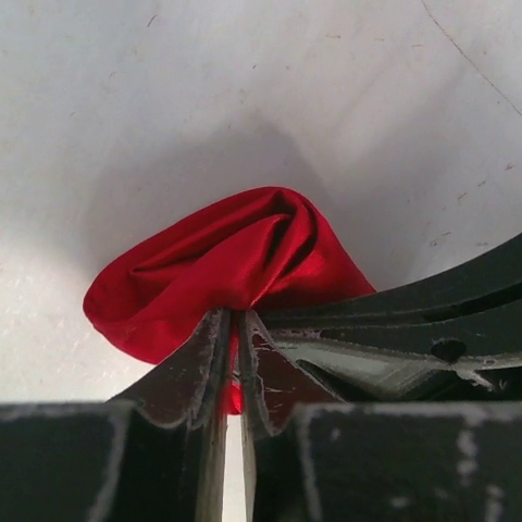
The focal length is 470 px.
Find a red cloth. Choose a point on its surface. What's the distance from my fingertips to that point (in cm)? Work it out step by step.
Where the fingertips would meet: pixel (232, 319), depth ≈ 14.9 cm
Red cloth: pixel (249, 256), depth ≈ 14.5 cm
Ahead = object depth − fingertip depth = 14.5 − 14.9 = -0.4 cm
Right of the fingertips ≈ 0.5 cm
Down from the fingertips ≈ -2.0 cm
Distance = √(ahead² + right² + down²) = √((-0.4)² + 0.5² + (-2.0)²) = 2.1 cm
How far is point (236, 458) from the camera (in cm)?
22.2
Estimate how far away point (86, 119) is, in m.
0.130
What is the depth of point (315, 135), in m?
0.162
